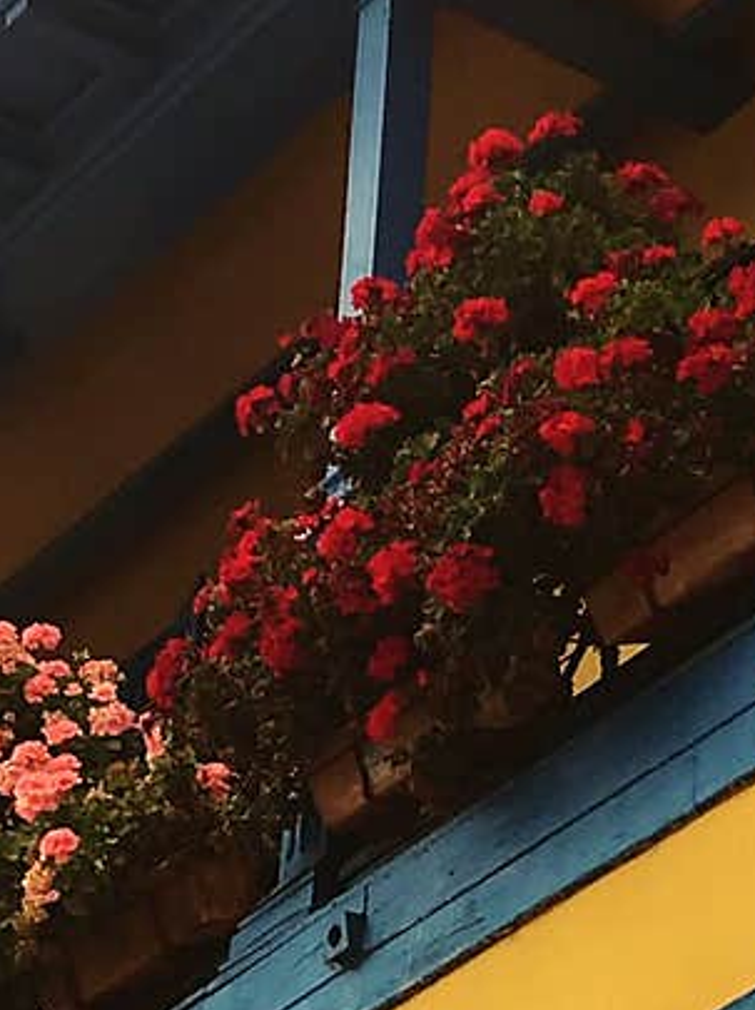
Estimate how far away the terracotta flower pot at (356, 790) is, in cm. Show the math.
Endpoints: (310, 793), (414, 793)
Physical size ~ 18.9 cm
Apparent size = 414 - 310 = 104 px
Focal length ~ 4490 px
Depth = focal length * physical size / apparent size = 4490 * 18.9 / 104 = 816.0 cm
